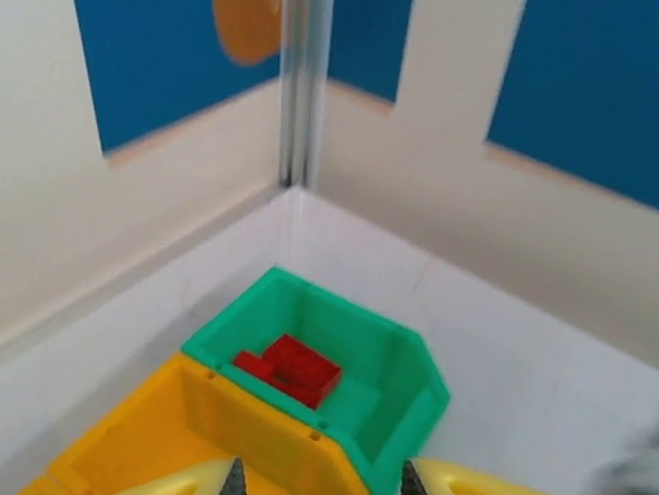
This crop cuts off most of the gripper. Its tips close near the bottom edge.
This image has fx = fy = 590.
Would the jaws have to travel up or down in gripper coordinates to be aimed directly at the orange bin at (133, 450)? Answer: down
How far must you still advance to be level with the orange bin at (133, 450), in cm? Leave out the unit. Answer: 24.9
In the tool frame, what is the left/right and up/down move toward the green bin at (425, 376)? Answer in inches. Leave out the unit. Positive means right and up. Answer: [3.4, -8.2]
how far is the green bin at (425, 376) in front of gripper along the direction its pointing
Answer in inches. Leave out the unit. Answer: 12.5
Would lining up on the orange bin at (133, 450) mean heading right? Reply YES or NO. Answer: NO.
